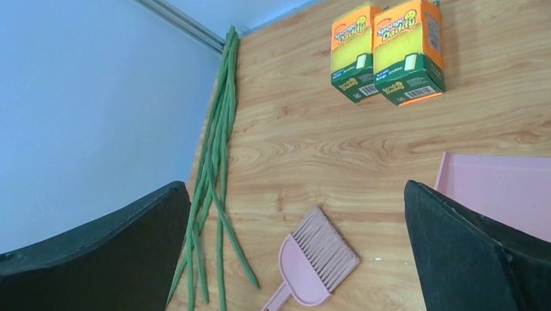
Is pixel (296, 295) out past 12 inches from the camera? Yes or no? yes
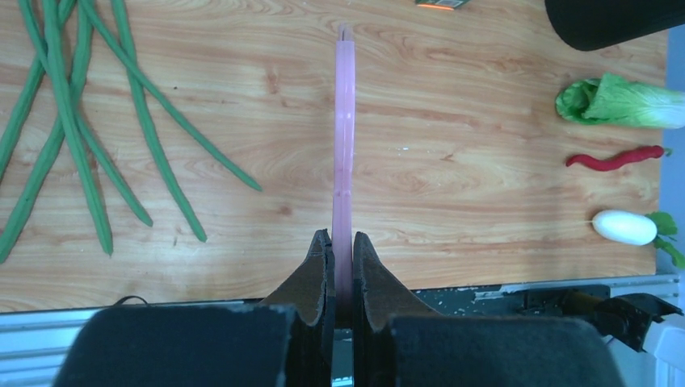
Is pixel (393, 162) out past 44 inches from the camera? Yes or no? no
